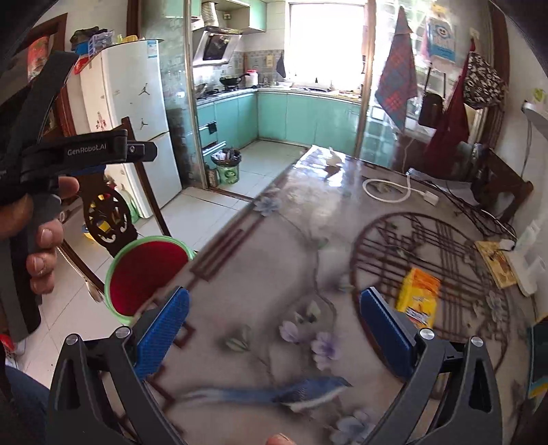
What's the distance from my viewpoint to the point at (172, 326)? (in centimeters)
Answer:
I'd say 9 centimeters.
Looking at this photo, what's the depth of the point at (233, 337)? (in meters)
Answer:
It's 0.25 meters away.
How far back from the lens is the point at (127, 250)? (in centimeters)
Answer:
It's roughly 45 centimeters from the lens.
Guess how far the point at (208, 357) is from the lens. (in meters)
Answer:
Close to 0.22 meters.
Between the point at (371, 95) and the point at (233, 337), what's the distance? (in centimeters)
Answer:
They're about 118 centimeters apart.
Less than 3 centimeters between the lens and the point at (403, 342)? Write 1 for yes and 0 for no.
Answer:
0
